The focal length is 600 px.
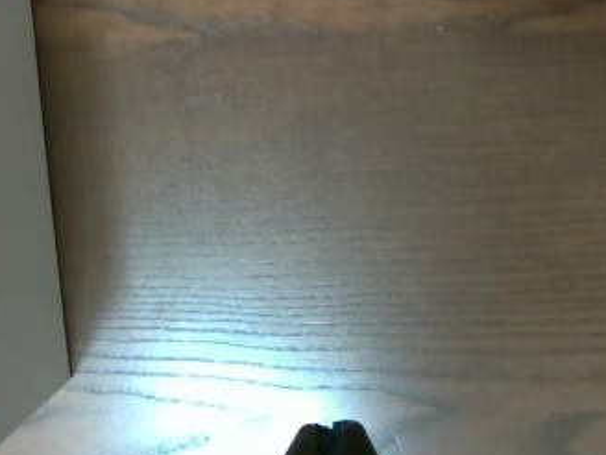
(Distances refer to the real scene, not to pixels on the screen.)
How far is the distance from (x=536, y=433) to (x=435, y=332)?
0.07 meters

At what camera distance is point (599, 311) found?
27.7 centimetres

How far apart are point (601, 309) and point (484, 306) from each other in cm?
5.5

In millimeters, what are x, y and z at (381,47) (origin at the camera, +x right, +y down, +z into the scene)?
(35, -79, 265)

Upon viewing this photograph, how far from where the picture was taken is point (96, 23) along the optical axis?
0.27 metres

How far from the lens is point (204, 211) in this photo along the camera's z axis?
28.4 cm

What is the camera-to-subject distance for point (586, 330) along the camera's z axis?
0.915 feet

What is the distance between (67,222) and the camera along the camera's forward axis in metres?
0.29

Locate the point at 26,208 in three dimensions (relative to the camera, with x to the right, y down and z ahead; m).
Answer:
(-0.120, -0.008, 0.266)

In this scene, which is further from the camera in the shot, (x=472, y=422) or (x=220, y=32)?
(x=472, y=422)

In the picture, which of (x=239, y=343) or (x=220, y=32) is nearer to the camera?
(x=220, y=32)

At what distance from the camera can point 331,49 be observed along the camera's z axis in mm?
267

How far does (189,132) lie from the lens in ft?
0.91

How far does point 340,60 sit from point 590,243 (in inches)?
5.59

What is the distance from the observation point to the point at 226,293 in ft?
0.95

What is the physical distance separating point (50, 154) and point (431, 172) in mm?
177

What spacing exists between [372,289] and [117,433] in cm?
15.1

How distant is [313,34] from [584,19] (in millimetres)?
118

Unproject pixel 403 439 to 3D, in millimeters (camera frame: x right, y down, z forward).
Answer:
(51, 106, 296)

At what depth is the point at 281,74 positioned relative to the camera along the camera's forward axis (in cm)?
27.1

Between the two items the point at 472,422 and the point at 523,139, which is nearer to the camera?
the point at 523,139
